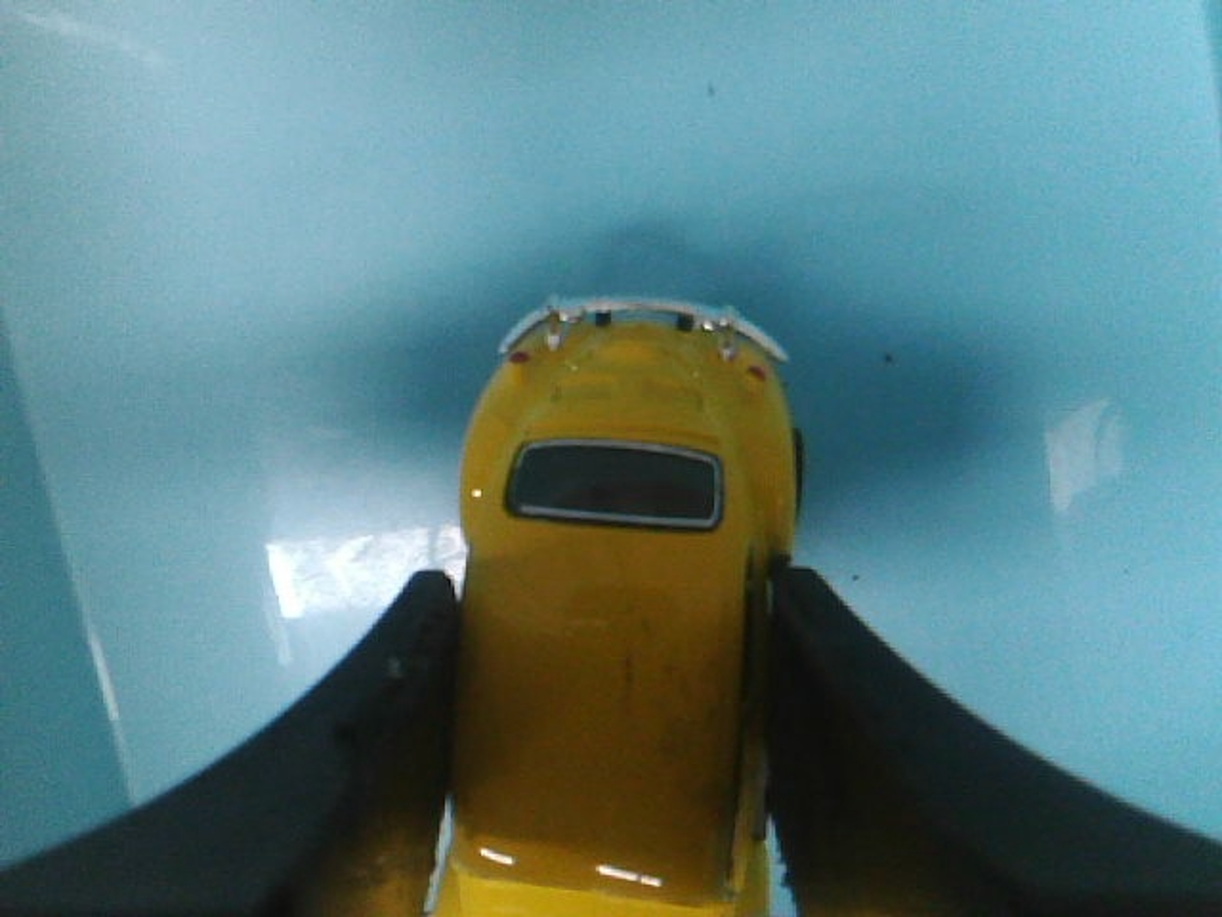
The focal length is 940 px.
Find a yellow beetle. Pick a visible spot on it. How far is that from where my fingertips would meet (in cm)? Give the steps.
Where the fingertips would meet: at (609, 687), depth ≈ 11.6 cm
Yellow beetle: at (631, 469), depth ≈ 10.8 cm
Ahead = object depth − fingertip depth = 10.8 − 11.6 = -0.8 cm
Right of the fingertips ≈ 0.3 cm
Down from the fingertips ≈ -2.7 cm
Total distance = √(ahead² + right² + down²) = √((-0.8)² + 0.3² + (-2.7)²) = 2.8 cm
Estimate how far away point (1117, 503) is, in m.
0.17
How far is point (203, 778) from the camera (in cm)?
6.8
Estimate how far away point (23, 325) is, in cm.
16.5
